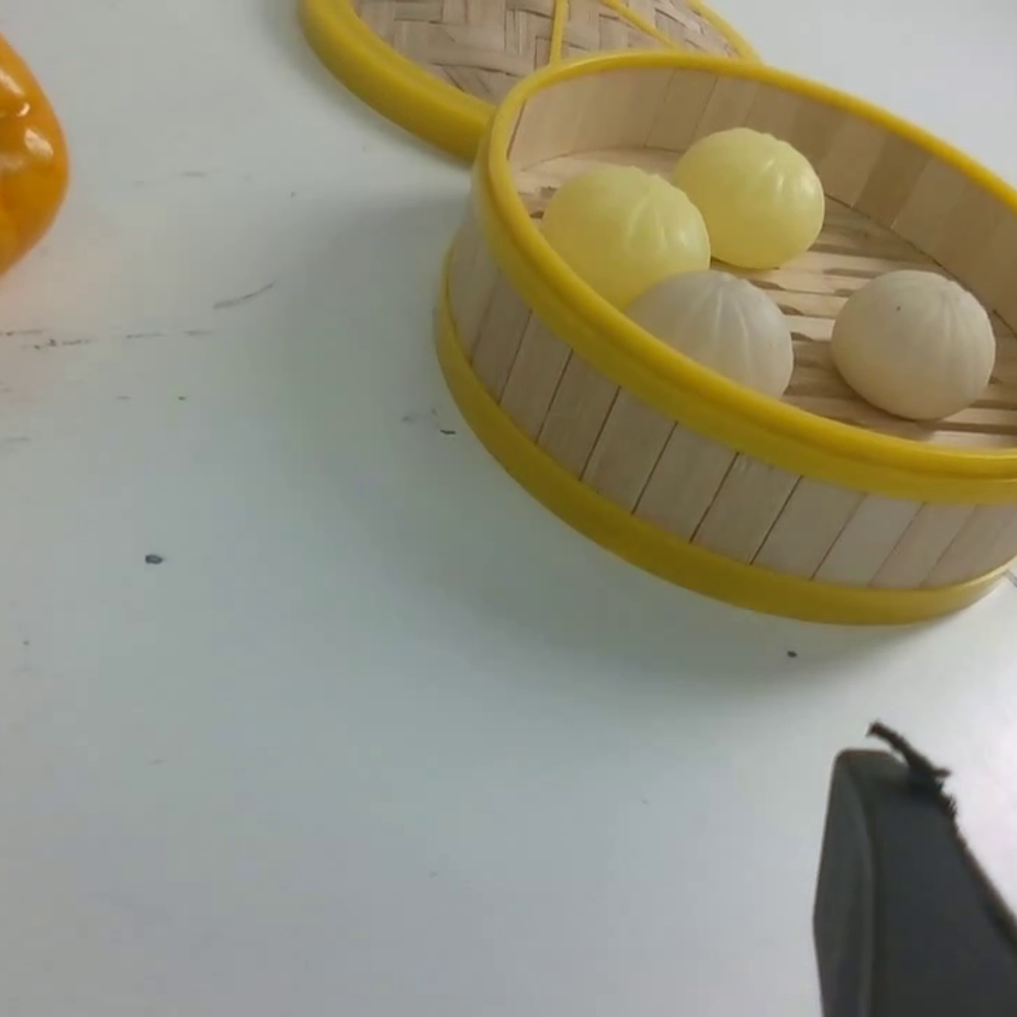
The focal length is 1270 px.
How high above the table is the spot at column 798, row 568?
It's 2 centimeters up.
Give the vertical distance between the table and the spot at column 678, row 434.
Its height is 5 centimeters.
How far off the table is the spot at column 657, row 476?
It's 3 centimeters up.
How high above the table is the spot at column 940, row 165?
It's 6 centimeters up.
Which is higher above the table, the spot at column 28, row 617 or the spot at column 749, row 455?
The spot at column 749, row 455 is higher.
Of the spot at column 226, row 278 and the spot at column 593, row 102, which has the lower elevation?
It's the spot at column 226, row 278.
